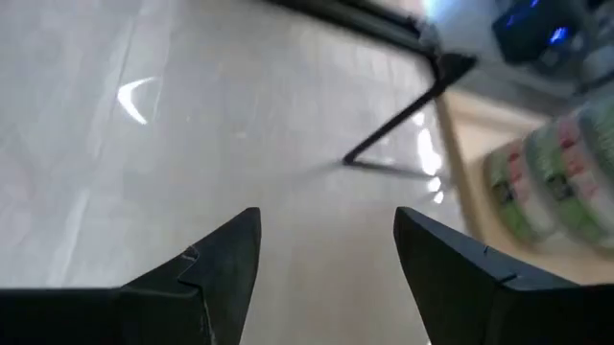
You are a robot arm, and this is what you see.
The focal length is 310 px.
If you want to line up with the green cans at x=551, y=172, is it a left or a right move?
Right
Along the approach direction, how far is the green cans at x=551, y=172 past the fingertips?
Around 69 millimeters
